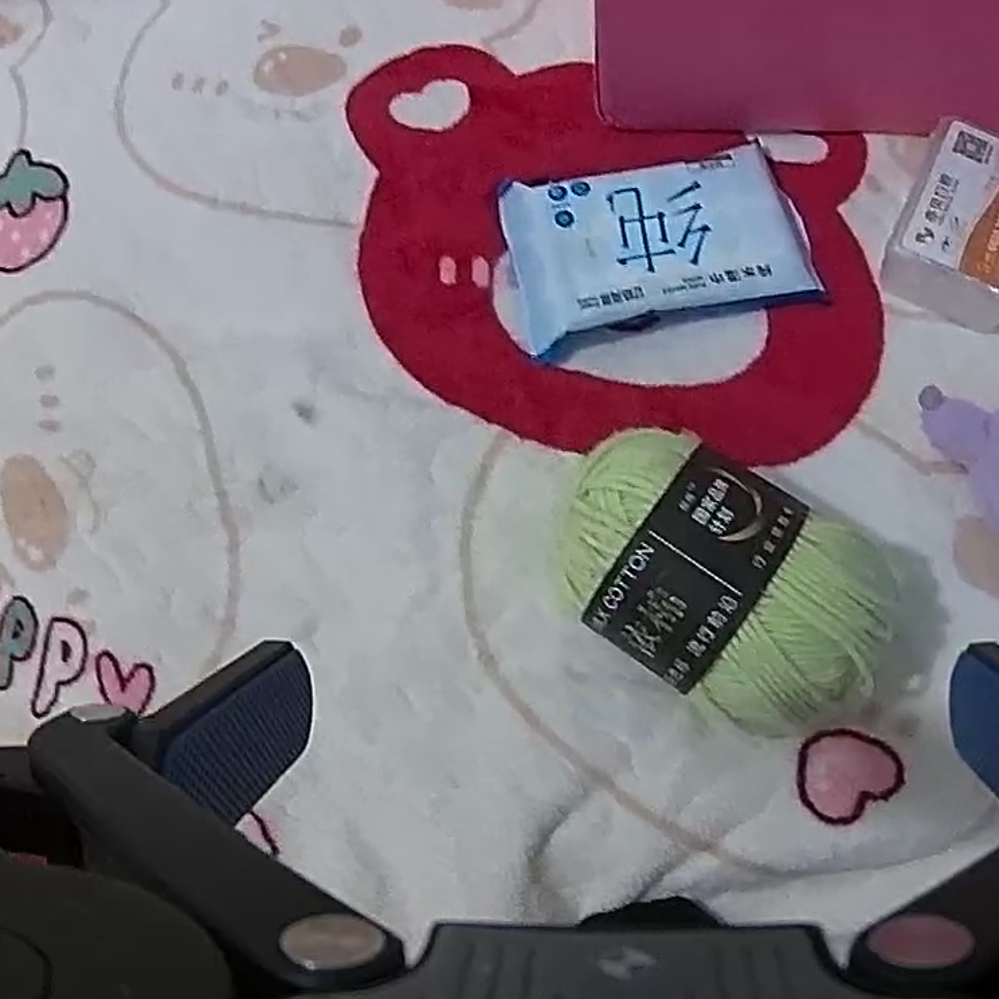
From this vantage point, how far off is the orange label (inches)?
15.8

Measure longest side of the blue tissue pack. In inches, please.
4.8

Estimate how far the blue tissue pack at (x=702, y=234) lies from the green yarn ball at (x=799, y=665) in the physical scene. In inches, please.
7.4

